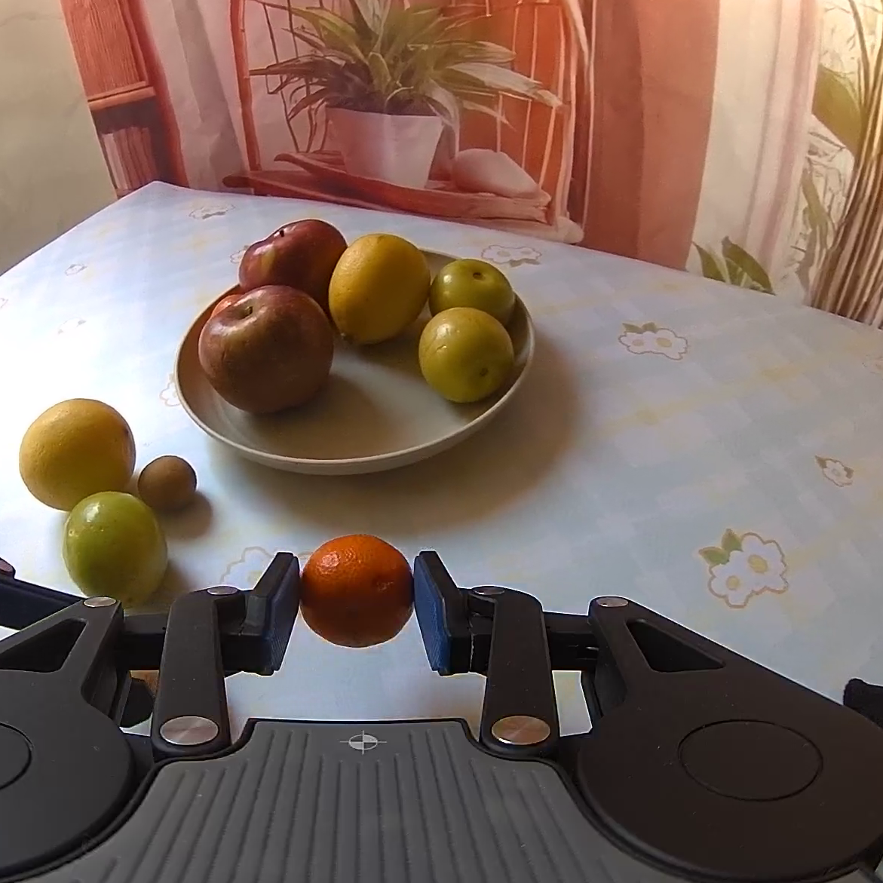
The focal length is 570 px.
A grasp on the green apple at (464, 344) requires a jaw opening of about 0.046 m.
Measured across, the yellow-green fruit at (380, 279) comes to 0.052 m.
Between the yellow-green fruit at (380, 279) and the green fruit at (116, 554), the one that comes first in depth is the green fruit.
